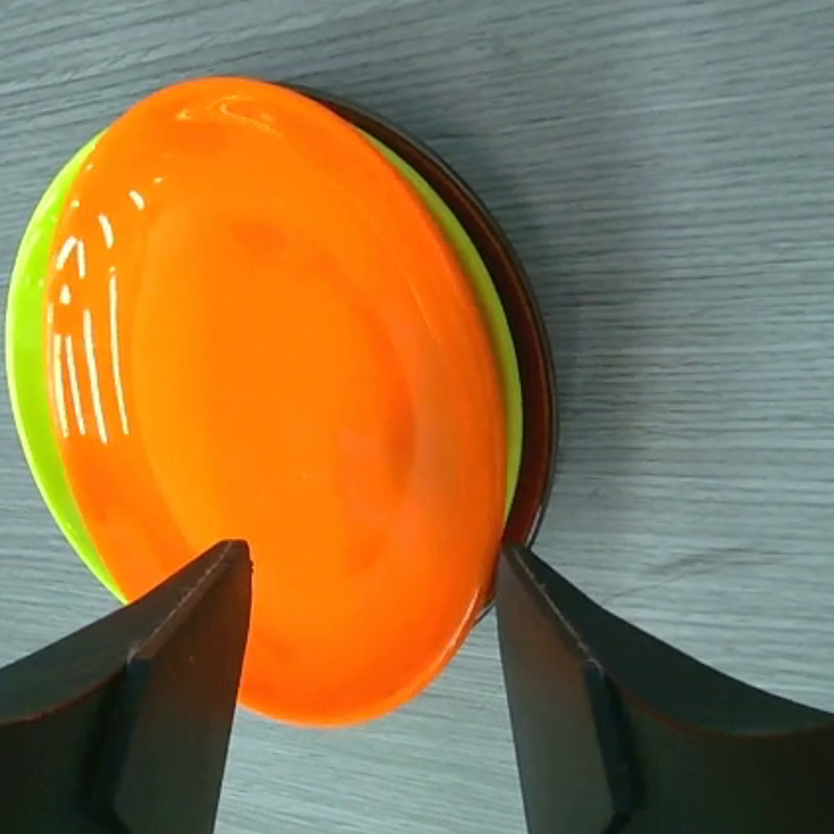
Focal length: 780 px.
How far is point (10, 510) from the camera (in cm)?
27.7
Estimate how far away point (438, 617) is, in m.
0.169
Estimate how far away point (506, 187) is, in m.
0.181
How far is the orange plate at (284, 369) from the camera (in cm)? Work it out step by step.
Actual span ≈ 14.6 cm
Opposite edges: (209, 79), (343, 723)
Span in pixels = sqrt((343 - 209)^2 + (723 - 79)^2) = 658 px
Depth = focal length * actual span / span in pixels = 780 * 14.6 / 658 = 17.3 cm
